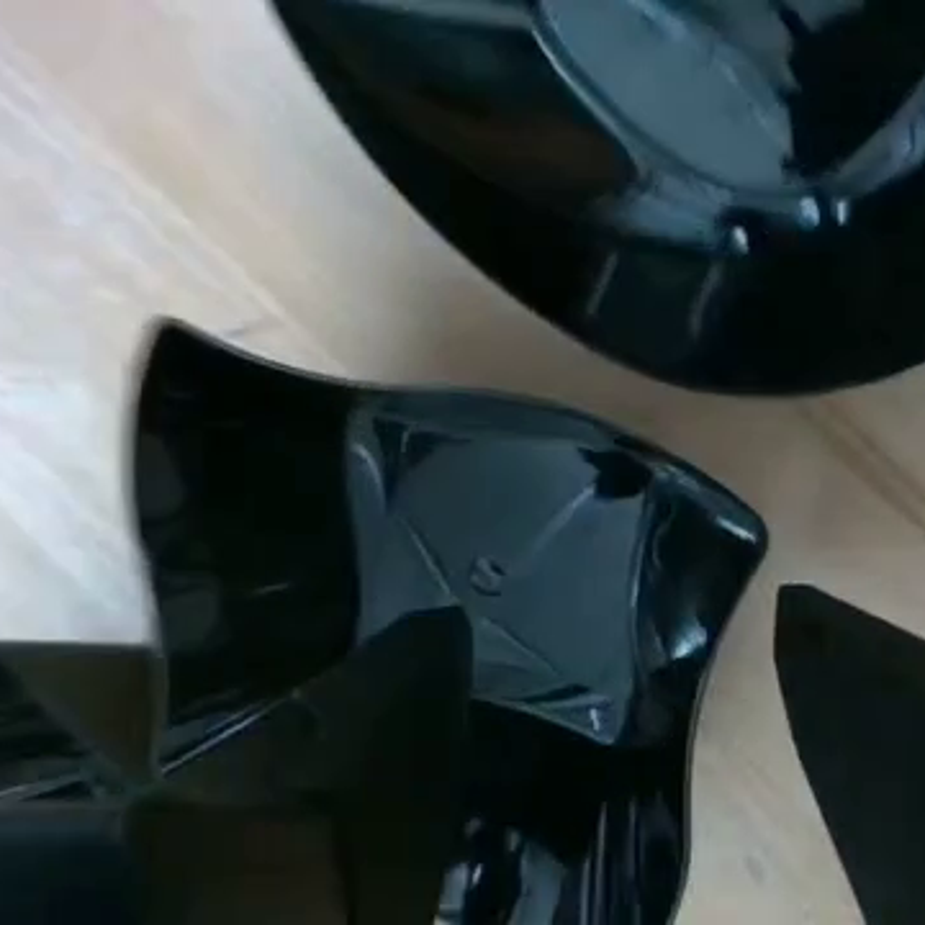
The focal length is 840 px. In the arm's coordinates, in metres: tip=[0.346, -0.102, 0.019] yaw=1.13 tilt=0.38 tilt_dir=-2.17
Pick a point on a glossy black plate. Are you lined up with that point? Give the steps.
Glossy black plate: pixel (479, 579)
Going straight down, the gripper lands at: (653, 560)
Error right in the picture ≈ -0.027 m
Error up in the picture ≈ -0.005 m
Picture right, in the arm's axes = (cos(yaw), sin(yaw)) = (cos(1.13), sin(1.13)) = (0.427, 0.904)
Picture up, in the arm's axes = (-sin(yaw), cos(yaw)) = (-0.904, 0.427)
Move = error right × picture right + error up × picture up = -0.027 × (0.427, 0.904) + (-0.005) × (-0.904, 0.427) = (-0.007, -0.027) m
Goal = tip + move = (0.346, -0.102) + (-0.007, -0.027) = (0.339, -0.129) m
Length of the move = √((-0.007)² + (-0.027)²) = 0.028 m
Lined up (within 0.02 m)? 0.028 ≥ 0.02, so no
